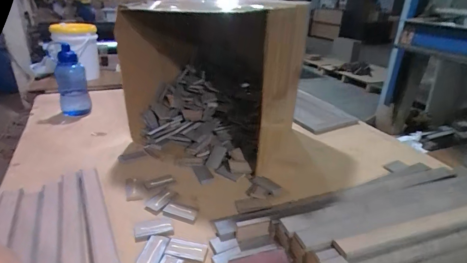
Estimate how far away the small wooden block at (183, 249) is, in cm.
59.0
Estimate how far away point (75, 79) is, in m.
1.068
